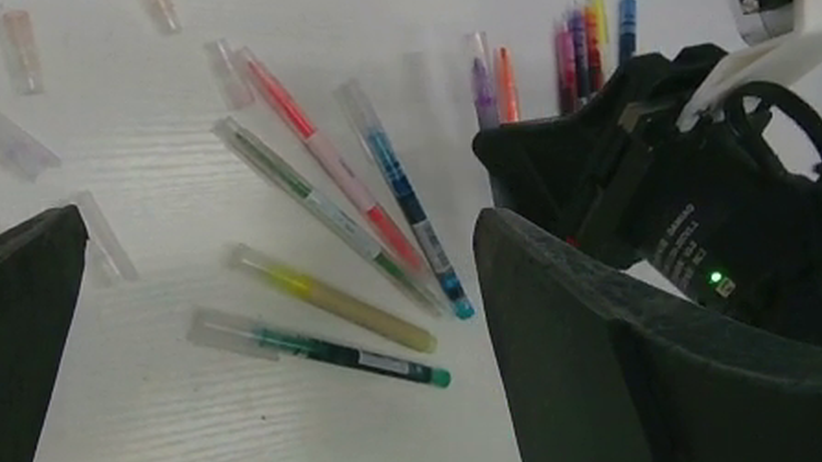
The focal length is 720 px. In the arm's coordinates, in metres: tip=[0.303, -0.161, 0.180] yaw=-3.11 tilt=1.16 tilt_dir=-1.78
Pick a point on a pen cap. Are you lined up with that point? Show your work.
Pen cap: at (217, 330)
Going straight down, the gripper lands at: (94, 259)
Error right in the picture ≈ 0.056 m
Error up in the picture ≈ -0.030 m
Picture right, in the arm's axes = (cos(yaw), sin(yaw)) = (cos(-3.11), sin(-3.11)) = (-1.000, -0.032)
Picture up, in the arm's axes = (-sin(yaw), cos(yaw)) = (0.032, -1.000)
Move = error right * picture right + error up * picture up = 0.056 * (-1.000, -0.032) + (-0.030) * (0.032, -1.000) = (-0.057, 0.028) m
Target = tip + move = (0.303, -0.161) + (-0.057, 0.028) = (0.246, -0.133) m
Distance to move = sqrt((-0.057)^2 + 0.028^2) = 0.064 m
Lined up (within 0.02 m)? 0.064 >= 0.02, so no
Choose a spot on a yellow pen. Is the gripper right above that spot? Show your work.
Yellow pen: at (284, 278)
Going straight down, the gripper lands at: (94, 259)
Error right in the picture ≈ 0.086 m
Error up in the picture ≈ -0.008 m
Picture right, in the arm's axes = (cos(yaw), sin(yaw)) = (cos(-3.11), sin(-3.11)) = (-1.000, -0.032)
Picture up, in the arm's axes = (-sin(yaw), cos(yaw)) = (0.032, -1.000)
Move = error right * picture right + error up * picture up = 0.086 * (-1.000, -0.032) + (-0.008) * (0.032, -1.000) = (-0.086, 0.005) m
Target = tip + move = (0.303, -0.161) + (-0.086, 0.005) = (0.217, -0.156) m
Distance to move = sqrt((-0.086)^2 + 0.005^2) = 0.086 m
Lined up (within 0.02 m)? 0.086 >= 0.02, so no
